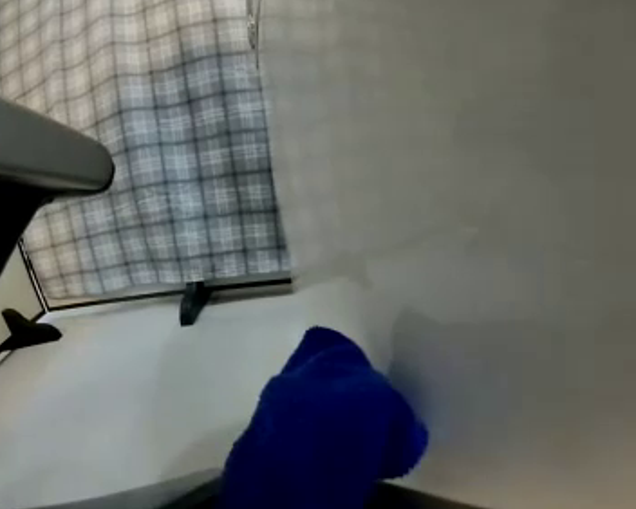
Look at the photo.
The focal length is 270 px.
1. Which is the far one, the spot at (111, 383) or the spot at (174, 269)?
spot at (174, 269)
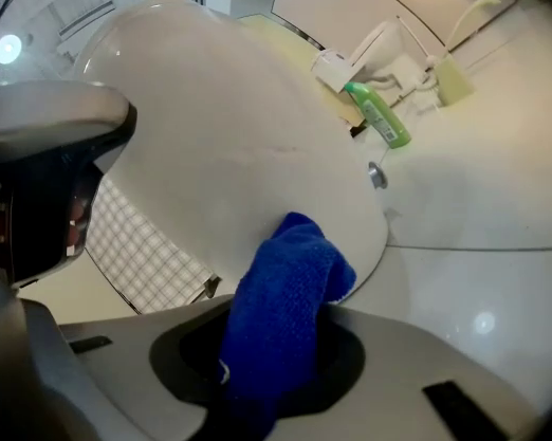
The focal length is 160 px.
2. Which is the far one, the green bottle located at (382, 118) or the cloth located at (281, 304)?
green bottle
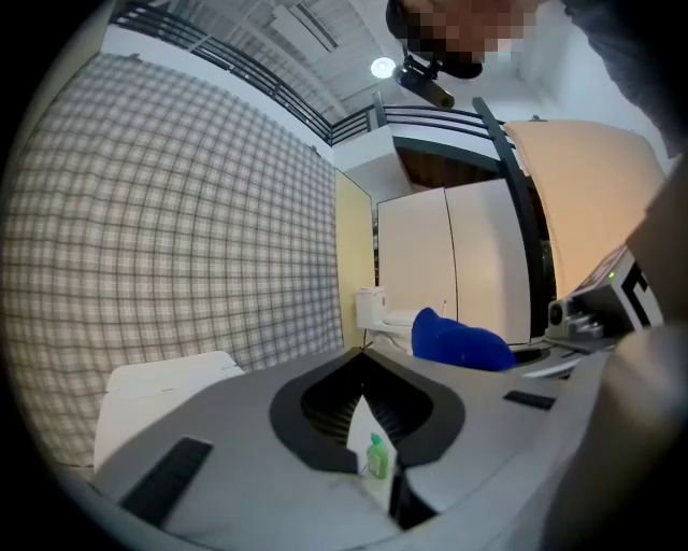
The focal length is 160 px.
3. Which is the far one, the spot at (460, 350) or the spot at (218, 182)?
spot at (218, 182)
